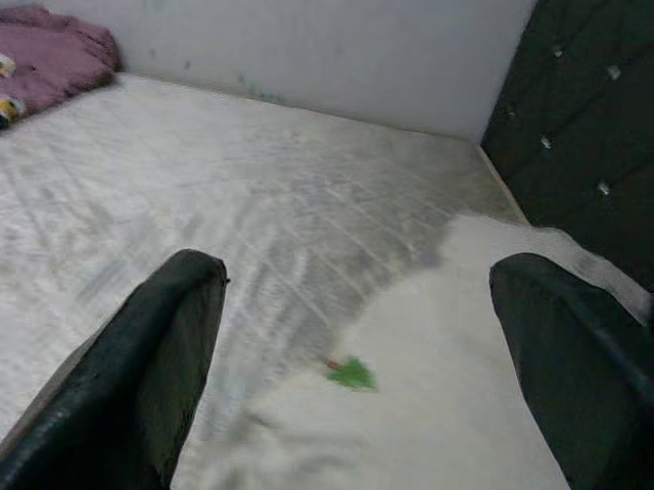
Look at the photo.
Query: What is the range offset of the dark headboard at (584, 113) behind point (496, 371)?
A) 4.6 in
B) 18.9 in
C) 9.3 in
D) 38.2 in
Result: B
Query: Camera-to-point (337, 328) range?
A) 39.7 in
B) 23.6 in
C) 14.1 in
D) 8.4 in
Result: B
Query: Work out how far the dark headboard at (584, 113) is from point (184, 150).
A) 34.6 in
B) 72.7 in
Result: A
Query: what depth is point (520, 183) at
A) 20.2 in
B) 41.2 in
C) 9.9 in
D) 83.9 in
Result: B
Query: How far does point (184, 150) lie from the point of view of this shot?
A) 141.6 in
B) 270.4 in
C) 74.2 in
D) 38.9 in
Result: D
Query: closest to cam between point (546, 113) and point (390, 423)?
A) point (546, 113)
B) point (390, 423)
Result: B
